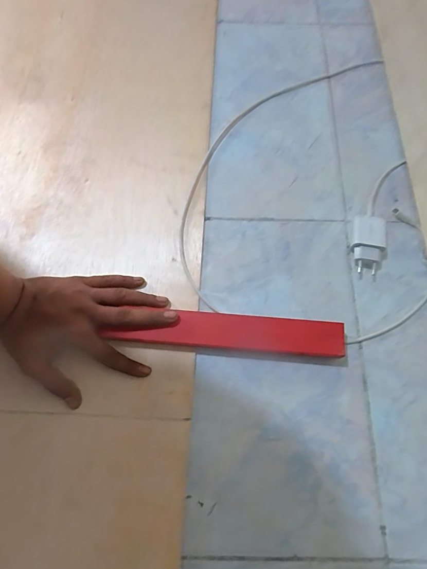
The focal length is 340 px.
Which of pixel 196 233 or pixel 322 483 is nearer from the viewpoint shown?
pixel 322 483

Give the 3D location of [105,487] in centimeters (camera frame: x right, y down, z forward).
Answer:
(-11.3, 21.3, 36.0)

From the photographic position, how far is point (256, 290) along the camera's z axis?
448 millimetres

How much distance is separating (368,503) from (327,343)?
0.559 ft

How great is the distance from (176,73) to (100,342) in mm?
474

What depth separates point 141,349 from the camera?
16.27 inches

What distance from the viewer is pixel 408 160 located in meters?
0.492

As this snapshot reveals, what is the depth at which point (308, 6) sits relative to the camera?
1.908ft

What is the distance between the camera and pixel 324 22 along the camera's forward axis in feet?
1.929

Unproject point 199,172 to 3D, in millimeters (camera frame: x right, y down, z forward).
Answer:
(-20, -162, 494)

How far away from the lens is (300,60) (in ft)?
1.828

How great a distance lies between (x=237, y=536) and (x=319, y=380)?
0.612ft

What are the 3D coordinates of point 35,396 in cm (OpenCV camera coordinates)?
(-20.7, 13.1, 40.1)

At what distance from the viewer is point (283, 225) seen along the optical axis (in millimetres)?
473

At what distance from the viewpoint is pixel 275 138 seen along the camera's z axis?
51.8 centimetres

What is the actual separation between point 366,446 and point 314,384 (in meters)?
0.085

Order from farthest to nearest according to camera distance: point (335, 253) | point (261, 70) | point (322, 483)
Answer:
point (261, 70), point (335, 253), point (322, 483)

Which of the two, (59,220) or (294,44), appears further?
(294,44)

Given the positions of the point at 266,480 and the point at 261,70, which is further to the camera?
the point at 261,70

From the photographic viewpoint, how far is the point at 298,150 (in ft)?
1.688

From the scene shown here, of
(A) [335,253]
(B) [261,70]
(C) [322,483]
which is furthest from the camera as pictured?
(B) [261,70]

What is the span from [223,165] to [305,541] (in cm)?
46.7

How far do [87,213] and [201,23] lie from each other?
0.433 meters
